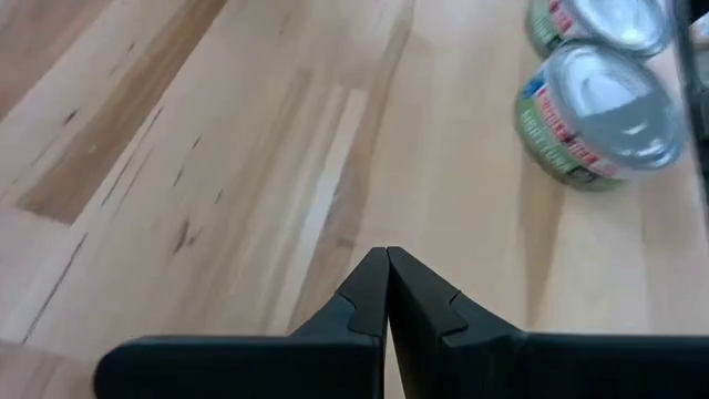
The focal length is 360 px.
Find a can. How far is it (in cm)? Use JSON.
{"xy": [599, 115], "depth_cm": 17.2}
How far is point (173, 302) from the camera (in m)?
0.12
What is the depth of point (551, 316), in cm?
16.2
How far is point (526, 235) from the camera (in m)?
0.18
